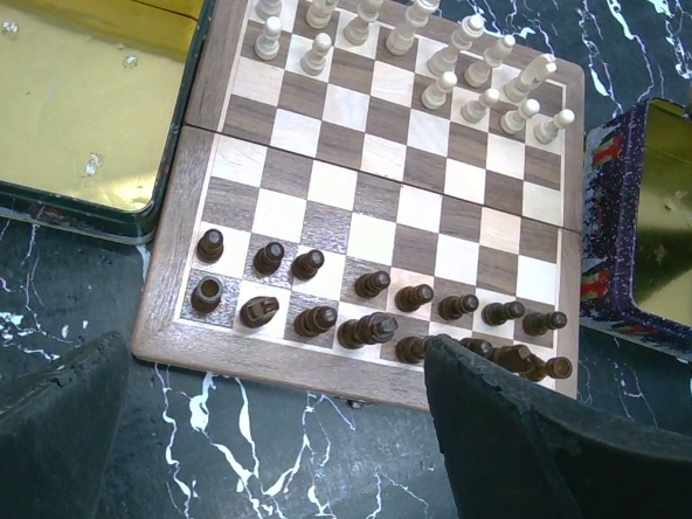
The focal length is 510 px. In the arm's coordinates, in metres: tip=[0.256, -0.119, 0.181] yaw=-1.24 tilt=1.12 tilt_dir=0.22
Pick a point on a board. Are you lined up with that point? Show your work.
Board: at (256, 192)
Spot straight below the gripper: (217, 374)
Gap right in the image: about 0.020 m
Gap up in the image: about 0.111 m
Image right, in the arm's axes = (cos(yaw), sin(yaw)) = (cos(-1.24), sin(-1.24)) = (0.325, -0.946)
Image up, in the arm's axes = (-sin(yaw), cos(yaw)) = (0.946, 0.325)
Move = gap right * image right + gap up * image up = 0.020 * (0.325, -0.946) + 0.111 * (0.946, 0.325) = (0.112, 0.017) m
New position = tip + move = (0.256, -0.119) + (0.112, 0.017) = (0.368, -0.102) m
Distance to move = sqrt(0.112^2 + 0.017^2) = 0.113 m
Lined up (within 0.02 m)? 0.113 >= 0.02, so no
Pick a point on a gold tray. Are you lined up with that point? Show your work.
Gold tray: at (8, 90)
Spot straight below the gripper: (217, 374)
Gap right in the image: about -0.134 m
Gap up in the image: about 0.173 m
Image right, in the arm's axes = (cos(yaw), sin(yaw)) = (cos(-1.24), sin(-1.24)) = (0.325, -0.946)
Image up, in the arm's axes = (-sin(yaw), cos(yaw)) = (0.946, 0.325)
Move = gap right * image right + gap up * image up = -0.134 * (0.325, -0.946) + 0.173 * (0.946, 0.325) = (0.120, 0.183) m
New position = tip + move = (0.256, -0.119) + (0.120, 0.183) = (0.376, 0.064) m
Distance to move = sqrt(0.120^2 + 0.183^2) = 0.219 m
Lined up (within 0.02 m)? 0.219 >= 0.02, so no
